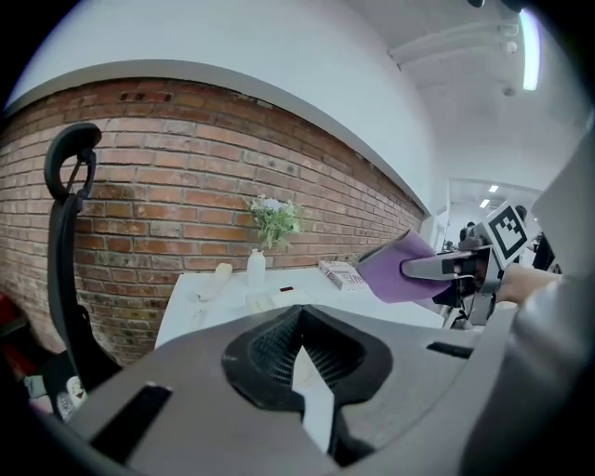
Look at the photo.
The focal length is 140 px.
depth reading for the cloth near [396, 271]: 18.9 cm
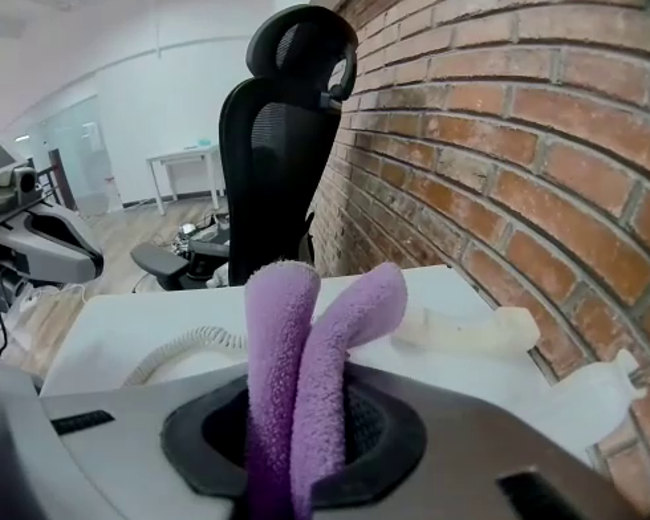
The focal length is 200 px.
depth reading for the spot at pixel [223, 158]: 25.3 cm
